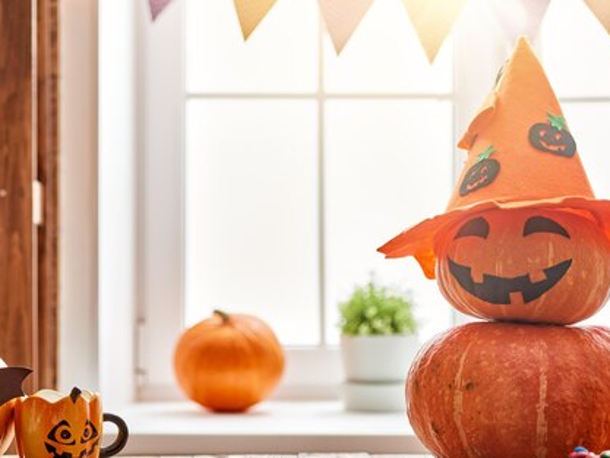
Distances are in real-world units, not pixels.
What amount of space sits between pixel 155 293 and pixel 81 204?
351 millimetres

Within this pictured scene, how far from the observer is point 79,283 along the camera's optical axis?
2.14 m

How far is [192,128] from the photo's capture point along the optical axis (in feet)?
8.14

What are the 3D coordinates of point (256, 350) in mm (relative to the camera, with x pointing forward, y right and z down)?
(2226, -89, 223)

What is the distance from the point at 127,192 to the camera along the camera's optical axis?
7.80ft

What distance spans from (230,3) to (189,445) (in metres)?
0.96

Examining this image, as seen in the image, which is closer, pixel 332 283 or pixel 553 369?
pixel 553 369

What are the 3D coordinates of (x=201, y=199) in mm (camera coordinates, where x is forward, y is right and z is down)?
(2486, -214, -60)

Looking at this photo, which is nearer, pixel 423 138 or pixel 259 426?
pixel 259 426

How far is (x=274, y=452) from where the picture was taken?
2.02 m

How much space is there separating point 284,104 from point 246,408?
64 cm

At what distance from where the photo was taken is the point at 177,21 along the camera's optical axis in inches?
97.0

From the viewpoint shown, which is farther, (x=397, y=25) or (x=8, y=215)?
(x=397, y=25)

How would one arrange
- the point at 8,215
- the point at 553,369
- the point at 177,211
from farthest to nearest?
the point at 177,211 > the point at 8,215 > the point at 553,369

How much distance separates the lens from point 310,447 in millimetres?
2002

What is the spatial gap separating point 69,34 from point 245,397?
29.1 inches

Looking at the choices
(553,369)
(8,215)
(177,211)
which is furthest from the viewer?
(177,211)

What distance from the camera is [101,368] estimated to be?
2.16 m

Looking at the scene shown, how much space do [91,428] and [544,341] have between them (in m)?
0.53

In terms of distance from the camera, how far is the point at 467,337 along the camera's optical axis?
1.43 meters

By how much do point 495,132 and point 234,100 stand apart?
1.07 meters

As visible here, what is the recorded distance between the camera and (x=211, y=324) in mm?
2250

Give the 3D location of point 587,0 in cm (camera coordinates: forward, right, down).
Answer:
(213, 50, -40)
